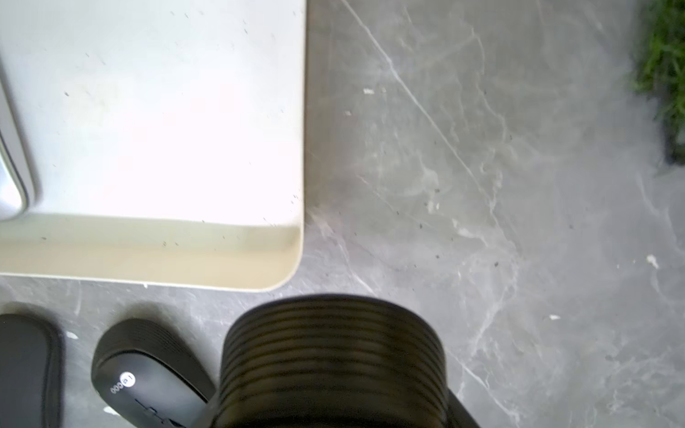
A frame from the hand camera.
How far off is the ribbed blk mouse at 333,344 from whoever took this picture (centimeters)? Approximately 6.4 cm
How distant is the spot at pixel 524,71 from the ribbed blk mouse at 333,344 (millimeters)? Approximately 197 mm
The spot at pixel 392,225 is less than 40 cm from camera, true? Yes
